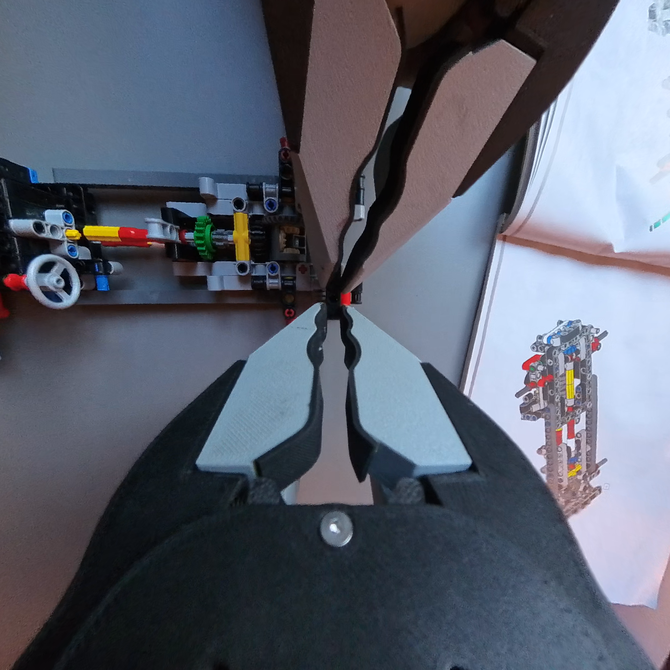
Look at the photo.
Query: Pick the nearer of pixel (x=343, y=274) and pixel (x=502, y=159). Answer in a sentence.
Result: Pixel (x=343, y=274) sits closer.
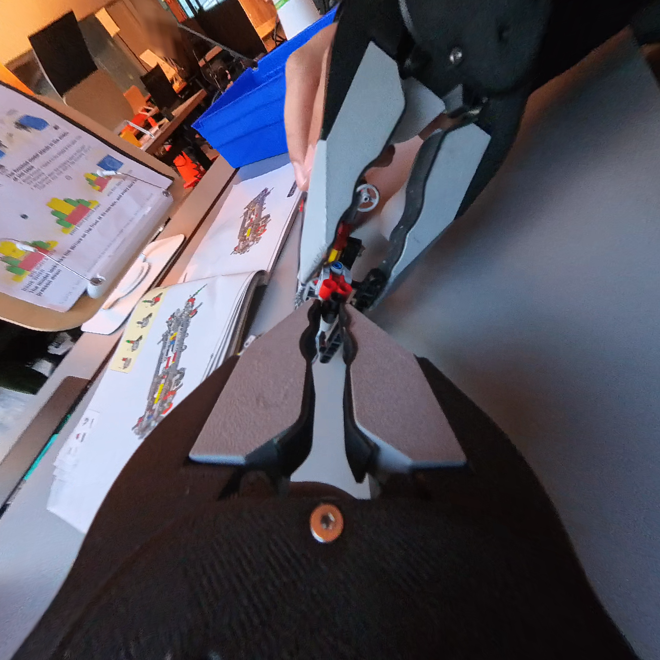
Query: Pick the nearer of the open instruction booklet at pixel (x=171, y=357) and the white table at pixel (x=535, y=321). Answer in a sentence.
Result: The white table sits closer.
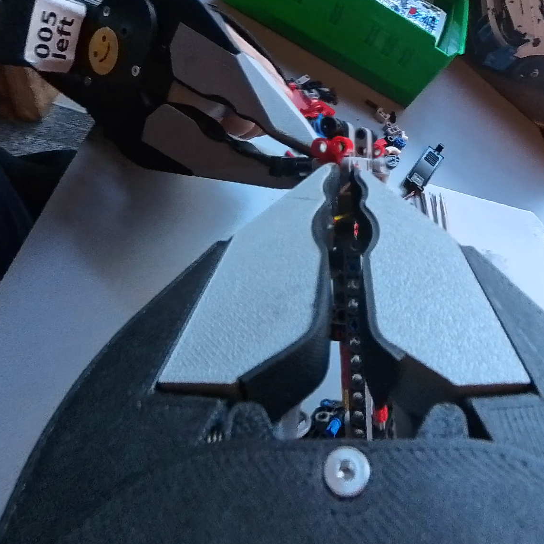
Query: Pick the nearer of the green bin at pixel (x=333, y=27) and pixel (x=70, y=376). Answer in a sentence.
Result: Pixel (x=70, y=376) sits closer.
